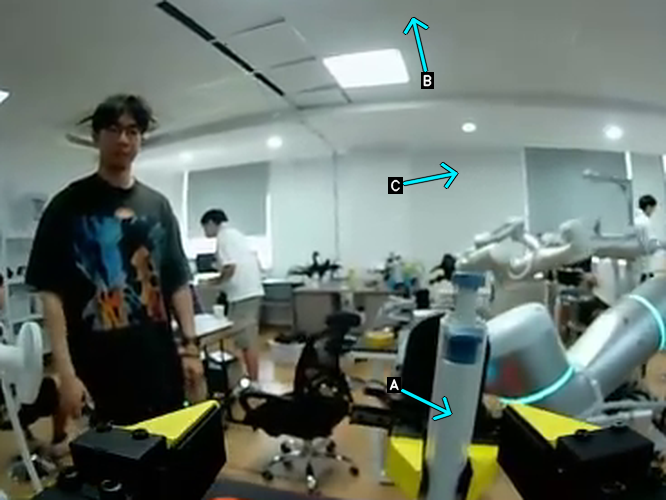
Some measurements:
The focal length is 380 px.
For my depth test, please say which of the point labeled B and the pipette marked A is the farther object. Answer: point labeled B
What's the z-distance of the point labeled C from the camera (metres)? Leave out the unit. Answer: 4.85
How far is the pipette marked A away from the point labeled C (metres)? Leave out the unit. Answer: 5.06
